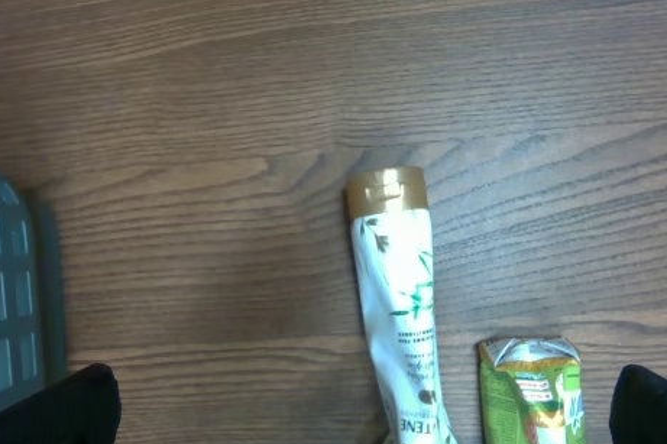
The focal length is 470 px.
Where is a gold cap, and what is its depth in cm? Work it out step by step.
Location: (385, 190)
Edge pixels: (348, 197), (424, 185)
Apparent span = √((424 − 348)² + (197 − 185)²) = 77 px
Physical span ≈ 4.6 cm
Depth = focal length × physical span / apparent span = 470 × 4.6 / 77 = 28.1 cm
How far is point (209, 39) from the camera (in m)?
0.332
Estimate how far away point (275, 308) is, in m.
0.316
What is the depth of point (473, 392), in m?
0.303
